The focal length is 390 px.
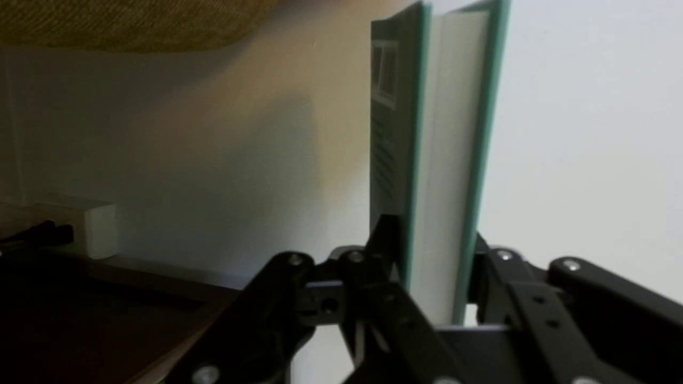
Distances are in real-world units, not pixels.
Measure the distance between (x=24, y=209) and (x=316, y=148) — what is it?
1.291 ft

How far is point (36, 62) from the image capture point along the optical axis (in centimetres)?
49.1

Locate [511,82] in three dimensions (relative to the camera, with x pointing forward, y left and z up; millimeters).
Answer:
(393, -167, 112)

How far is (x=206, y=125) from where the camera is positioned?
18.28 inches

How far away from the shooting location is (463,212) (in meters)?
0.133

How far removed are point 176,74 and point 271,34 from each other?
123 mm

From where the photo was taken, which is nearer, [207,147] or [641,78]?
[641,78]

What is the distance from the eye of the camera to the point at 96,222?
19.45 inches

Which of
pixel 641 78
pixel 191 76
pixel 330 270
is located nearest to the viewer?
pixel 330 270

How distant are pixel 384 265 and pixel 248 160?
14.35 inches

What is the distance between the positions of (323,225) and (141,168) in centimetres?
23.9

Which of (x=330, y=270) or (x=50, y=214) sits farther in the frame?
(x=50, y=214)

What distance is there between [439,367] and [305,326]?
0.183ft

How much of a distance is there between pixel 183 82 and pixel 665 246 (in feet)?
1.780

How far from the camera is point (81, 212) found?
0.479 metres

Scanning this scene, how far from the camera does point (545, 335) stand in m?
0.085

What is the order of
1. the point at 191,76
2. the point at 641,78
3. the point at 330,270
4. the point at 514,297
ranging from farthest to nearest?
the point at 191,76 → the point at 641,78 → the point at 330,270 → the point at 514,297

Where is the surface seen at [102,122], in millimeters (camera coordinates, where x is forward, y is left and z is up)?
(486, 300, 88)

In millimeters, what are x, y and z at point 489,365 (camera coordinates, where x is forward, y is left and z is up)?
(85, -31, -37)

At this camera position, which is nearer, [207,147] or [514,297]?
[514,297]

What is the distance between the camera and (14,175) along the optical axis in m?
0.525

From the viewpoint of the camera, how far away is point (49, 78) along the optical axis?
19.39 inches

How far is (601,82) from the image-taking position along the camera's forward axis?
1.232ft
